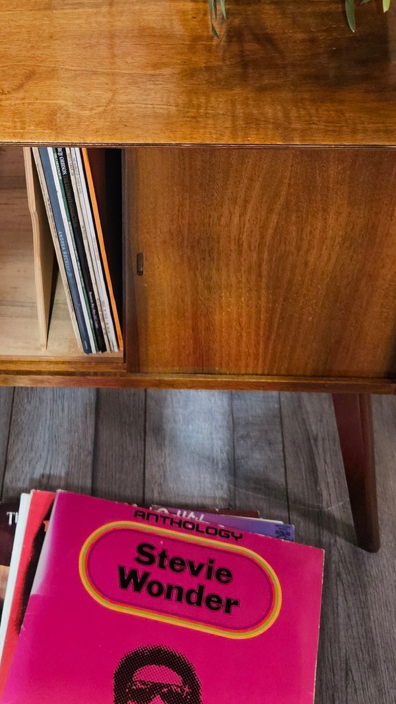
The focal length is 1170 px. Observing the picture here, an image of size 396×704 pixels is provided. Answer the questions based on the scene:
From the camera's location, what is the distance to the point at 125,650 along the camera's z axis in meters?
1.55

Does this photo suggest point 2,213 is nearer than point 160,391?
Yes

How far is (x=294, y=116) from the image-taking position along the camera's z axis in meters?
1.08

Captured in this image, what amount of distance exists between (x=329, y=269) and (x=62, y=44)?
37cm

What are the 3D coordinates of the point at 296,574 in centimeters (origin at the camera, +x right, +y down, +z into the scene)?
(13, 29, 164)

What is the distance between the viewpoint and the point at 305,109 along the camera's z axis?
3.56 ft

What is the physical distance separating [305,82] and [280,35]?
72 mm

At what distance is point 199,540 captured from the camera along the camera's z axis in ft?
5.40

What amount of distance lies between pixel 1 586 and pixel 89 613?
125 mm

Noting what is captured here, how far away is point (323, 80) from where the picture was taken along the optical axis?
1110 millimetres

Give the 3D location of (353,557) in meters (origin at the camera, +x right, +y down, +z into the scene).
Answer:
(0.21, 0.28, 1.70)

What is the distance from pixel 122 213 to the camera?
121cm

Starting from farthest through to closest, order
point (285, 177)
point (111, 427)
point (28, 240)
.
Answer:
point (111, 427) → point (28, 240) → point (285, 177)

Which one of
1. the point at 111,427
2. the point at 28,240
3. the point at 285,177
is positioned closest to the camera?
the point at 285,177

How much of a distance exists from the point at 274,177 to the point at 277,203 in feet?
0.12

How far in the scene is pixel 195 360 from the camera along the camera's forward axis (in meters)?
1.37

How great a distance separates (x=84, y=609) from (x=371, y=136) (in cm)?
79

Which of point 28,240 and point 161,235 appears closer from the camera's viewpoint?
point 161,235

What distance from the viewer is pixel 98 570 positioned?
5.27ft

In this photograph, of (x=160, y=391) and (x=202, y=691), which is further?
(x=160, y=391)

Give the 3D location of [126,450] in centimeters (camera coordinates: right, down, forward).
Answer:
(-11, 14, 178)

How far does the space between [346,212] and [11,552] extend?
0.73m

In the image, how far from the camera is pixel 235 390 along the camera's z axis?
1435mm
